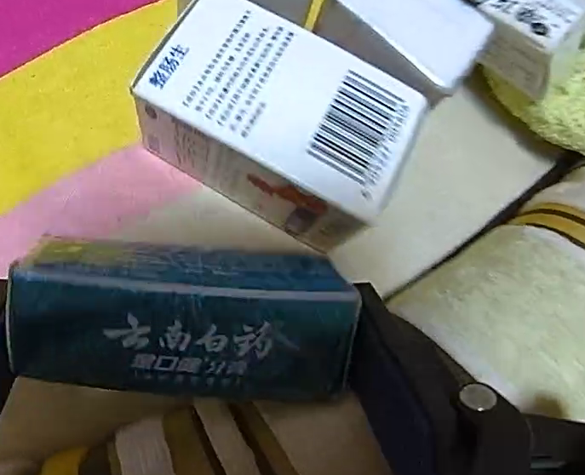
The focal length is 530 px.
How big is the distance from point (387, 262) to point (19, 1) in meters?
0.154

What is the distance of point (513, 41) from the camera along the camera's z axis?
137 millimetres

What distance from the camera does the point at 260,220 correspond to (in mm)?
152

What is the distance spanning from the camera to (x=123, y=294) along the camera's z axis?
91 mm

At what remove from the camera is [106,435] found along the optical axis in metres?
0.125

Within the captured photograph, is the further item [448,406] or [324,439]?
[324,439]

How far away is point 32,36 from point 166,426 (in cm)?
13.3

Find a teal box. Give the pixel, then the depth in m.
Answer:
(183, 332), 0.095 m

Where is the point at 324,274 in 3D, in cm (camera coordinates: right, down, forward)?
(0.7, 0.8, 10.8)

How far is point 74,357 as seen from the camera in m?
0.093

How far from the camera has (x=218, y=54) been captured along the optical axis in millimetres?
118

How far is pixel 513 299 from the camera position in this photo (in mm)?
120

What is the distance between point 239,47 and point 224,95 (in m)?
0.014

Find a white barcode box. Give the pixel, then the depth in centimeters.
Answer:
(277,106), 11.8 centimeters

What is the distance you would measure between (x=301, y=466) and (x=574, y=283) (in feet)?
0.254

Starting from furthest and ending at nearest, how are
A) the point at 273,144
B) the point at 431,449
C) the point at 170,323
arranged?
the point at 273,144
the point at 170,323
the point at 431,449

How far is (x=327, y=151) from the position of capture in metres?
0.118

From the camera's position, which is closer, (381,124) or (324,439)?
(324,439)

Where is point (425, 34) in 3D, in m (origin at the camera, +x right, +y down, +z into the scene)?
(0.038, -0.053, 0.131)
